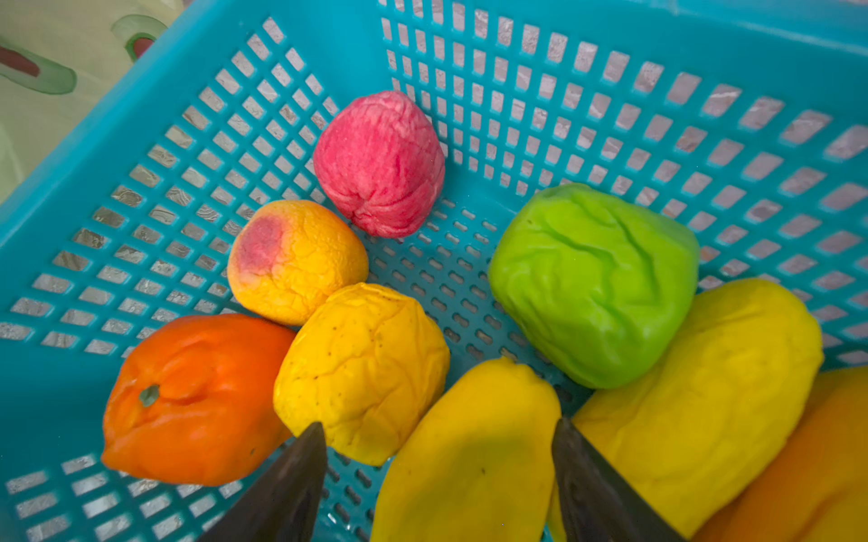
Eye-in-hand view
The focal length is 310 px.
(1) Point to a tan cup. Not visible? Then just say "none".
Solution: none
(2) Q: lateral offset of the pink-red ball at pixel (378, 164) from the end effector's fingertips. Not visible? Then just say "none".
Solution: Left 2.4 cm
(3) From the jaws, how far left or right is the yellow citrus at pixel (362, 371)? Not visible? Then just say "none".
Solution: Left 2.5 cm
